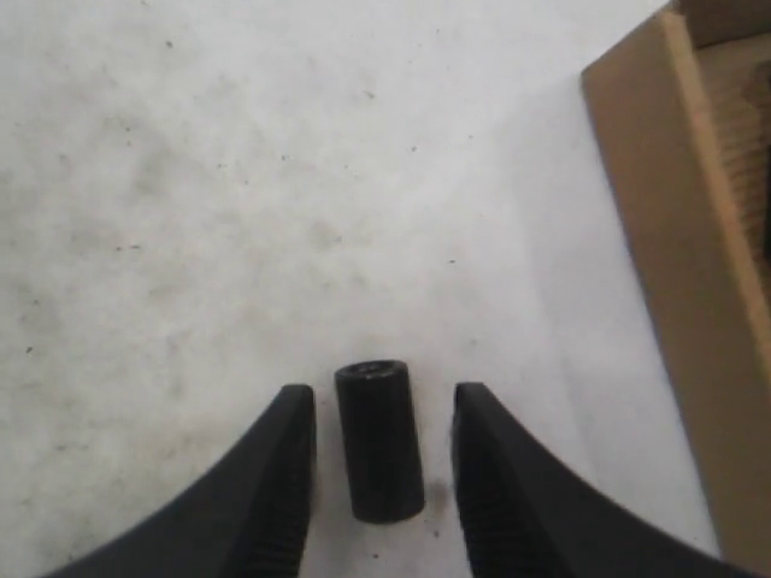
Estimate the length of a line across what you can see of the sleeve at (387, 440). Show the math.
Real size ≈ 1.7 cm
Edges: (343, 447), (417, 437)
Size in pixels = √((417 − 343)² + (447 − 437)²) = 75 px
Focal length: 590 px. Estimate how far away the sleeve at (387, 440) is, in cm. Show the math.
Depth = focal length × real size / size in pixels = 590 × 1.7 / 75 = 13.4 cm
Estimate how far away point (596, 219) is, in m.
0.161
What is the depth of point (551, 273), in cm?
15.8
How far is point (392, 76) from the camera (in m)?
0.153
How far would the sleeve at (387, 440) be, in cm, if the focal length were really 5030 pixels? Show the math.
Depth = focal length × real size / size in pixels = 5030 × 1.7 / 75 = 114.0 cm
